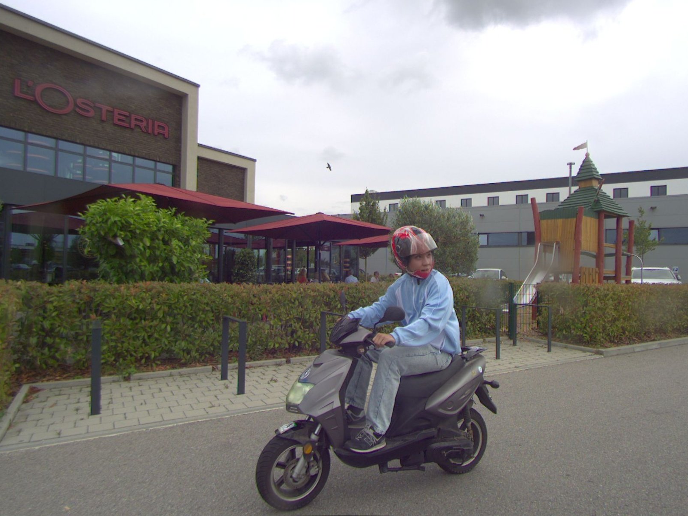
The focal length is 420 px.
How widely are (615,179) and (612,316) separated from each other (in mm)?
59175

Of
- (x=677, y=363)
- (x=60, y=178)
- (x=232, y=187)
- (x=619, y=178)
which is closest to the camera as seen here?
(x=677, y=363)

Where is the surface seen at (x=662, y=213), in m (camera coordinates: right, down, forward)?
(22.98, -3.06, 30.49)

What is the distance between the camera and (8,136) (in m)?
14.7

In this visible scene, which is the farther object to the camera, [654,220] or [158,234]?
[654,220]

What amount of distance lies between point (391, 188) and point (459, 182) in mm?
11604

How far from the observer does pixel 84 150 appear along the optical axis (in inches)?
647

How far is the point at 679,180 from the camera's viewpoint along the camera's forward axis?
53.8m

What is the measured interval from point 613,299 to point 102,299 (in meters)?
9.24

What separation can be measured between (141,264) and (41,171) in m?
7.81

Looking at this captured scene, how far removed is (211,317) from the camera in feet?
20.5

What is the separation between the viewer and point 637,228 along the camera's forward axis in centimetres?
2859

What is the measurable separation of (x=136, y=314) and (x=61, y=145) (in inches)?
539

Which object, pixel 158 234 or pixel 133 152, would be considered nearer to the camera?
pixel 158 234

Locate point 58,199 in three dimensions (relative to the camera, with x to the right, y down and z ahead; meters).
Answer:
(-6.64, -1.30, 9.87)

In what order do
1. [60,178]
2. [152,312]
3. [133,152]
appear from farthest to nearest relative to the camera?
[133,152] > [60,178] > [152,312]

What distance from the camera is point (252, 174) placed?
73.6ft

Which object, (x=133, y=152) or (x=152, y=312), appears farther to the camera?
(x=133, y=152)

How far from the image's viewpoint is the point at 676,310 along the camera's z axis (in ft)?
31.5

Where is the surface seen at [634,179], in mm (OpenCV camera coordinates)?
(38491, -10072, 56119)

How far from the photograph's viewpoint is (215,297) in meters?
6.00

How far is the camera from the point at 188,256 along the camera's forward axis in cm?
681

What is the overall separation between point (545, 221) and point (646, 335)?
534cm
